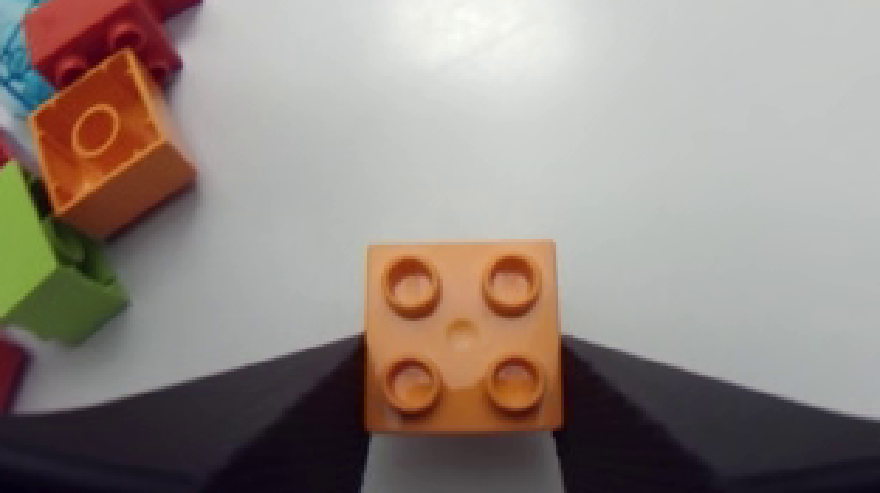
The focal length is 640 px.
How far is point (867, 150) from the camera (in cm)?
14.5
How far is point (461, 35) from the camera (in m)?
0.161
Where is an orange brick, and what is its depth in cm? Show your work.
Position in the image: (461, 308)
Edges: (365, 338), (559, 338)
Span in pixels = 559 − 365 = 194 px
Actual span ≈ 3.1 cm
Distance from the camera = focal length × actual span ÷ span in pixels = 640 × 3.1 ÷ 194 = 10.2 cm
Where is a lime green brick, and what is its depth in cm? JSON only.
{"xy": [52, 288], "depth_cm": 11.0}
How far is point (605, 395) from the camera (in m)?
0.074
